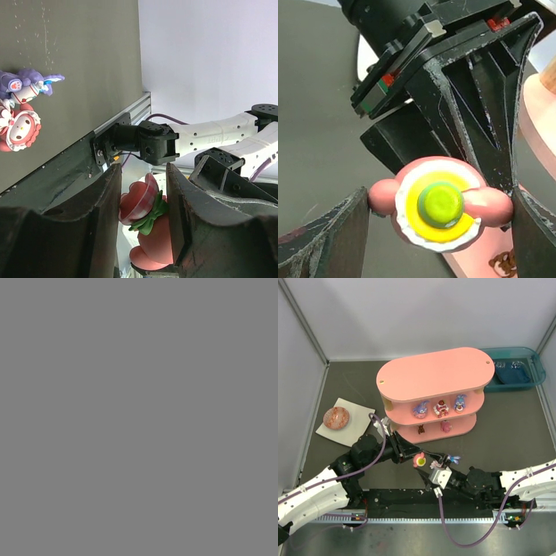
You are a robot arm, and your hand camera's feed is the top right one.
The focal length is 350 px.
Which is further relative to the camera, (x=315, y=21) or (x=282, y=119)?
(x=315, y=21)

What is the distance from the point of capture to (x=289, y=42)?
1.718 feet

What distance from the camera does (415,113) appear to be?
7.69 inches

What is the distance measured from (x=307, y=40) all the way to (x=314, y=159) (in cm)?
22.4

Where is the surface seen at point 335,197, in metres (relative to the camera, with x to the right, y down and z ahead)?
(-0.087, 0.063, 0.384)

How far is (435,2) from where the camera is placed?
0.177 metres

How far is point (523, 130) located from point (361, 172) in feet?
0.692

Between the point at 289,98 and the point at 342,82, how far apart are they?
0.085 meters

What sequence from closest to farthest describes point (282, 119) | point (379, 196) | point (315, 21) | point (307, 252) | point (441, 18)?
point (307, 252), point (379, 196), point (441, 18), point (282, 119), point (315, 21)

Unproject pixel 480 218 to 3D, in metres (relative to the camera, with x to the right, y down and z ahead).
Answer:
(0.024, 0.030, 0.129)

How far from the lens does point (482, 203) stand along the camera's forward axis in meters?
0.127

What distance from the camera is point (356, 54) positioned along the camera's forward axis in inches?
22.50

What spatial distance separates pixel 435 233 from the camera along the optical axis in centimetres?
12.4

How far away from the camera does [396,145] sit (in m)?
0.191

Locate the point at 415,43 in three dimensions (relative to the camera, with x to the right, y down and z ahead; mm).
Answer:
(0, -40, 149)

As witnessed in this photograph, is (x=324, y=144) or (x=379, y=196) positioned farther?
(x=324, y=144)

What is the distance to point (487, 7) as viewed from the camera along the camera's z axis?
0.179 meters

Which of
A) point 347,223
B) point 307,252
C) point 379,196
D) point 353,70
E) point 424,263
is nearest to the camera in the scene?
point 307,252

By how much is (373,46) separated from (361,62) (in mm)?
353

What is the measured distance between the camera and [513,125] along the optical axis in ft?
0.568

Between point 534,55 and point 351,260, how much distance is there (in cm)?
90.5

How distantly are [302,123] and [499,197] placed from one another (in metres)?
0.349

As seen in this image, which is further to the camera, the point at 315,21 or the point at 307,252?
the point at 315,21
